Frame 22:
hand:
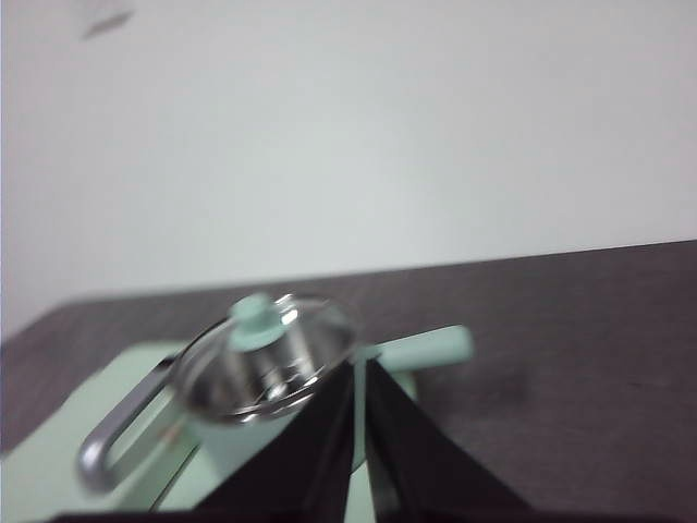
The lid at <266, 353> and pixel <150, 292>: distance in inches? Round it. ~27 inches
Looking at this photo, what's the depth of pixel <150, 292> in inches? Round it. ~39 inches
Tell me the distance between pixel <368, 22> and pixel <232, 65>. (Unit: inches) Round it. ~9 inches
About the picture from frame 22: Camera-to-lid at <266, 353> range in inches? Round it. ~15 inches
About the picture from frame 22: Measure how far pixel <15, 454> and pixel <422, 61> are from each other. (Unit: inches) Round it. ~25 inches
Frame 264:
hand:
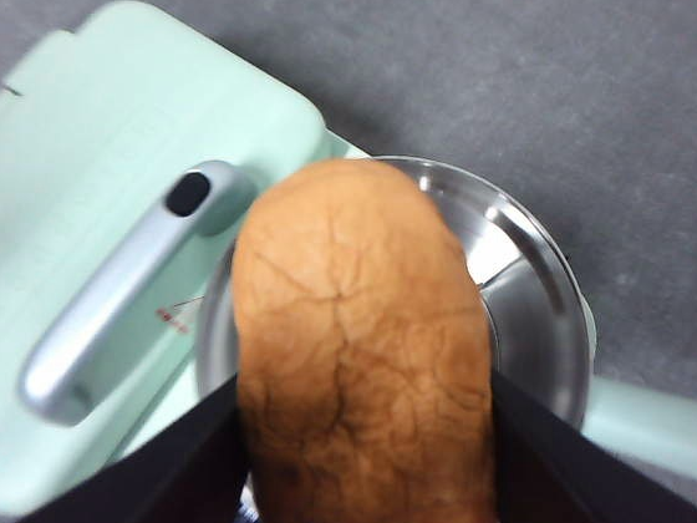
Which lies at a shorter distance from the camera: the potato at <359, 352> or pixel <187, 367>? the potato at <359, 352>
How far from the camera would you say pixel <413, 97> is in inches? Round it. ~16 inches
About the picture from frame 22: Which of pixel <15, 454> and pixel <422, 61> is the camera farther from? pixel <422, 61>
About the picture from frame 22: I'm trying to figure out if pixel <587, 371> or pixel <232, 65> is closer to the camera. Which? pixel <587, 371>
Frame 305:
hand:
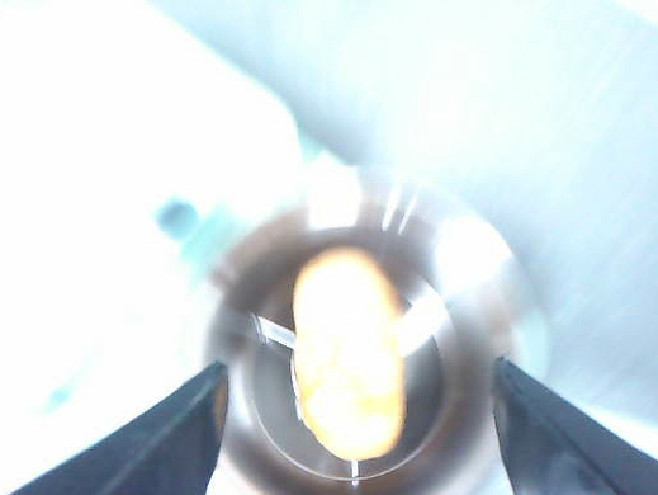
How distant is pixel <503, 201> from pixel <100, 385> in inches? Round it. ~11 inches
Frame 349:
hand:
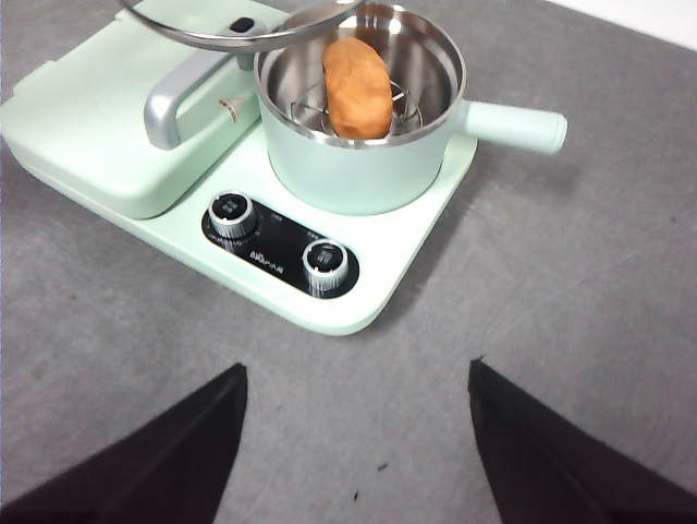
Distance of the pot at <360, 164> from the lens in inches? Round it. ~14 inches
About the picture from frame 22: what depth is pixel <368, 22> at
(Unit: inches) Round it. ~26 inches
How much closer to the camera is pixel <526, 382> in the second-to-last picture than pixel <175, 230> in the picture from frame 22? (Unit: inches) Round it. 32 inches
